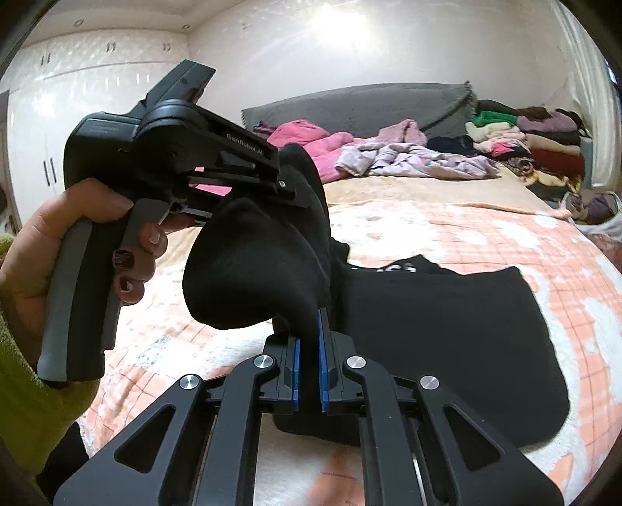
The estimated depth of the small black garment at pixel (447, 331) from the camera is 198 millimetres.
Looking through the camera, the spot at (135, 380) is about 198 millimetres away.
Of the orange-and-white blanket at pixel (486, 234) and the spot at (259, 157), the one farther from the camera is the orange-and-white blanket at pixel (486, 234).
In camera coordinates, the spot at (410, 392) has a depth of 67 millimetres.
